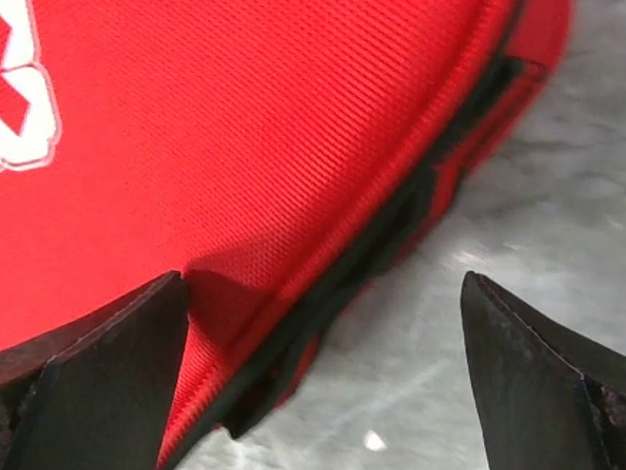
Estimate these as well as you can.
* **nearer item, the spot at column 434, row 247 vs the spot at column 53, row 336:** The spot at column 53, row 336.
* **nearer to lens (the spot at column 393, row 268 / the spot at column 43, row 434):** The spot at column 43, row 434.
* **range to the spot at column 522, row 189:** 190 millimeters.
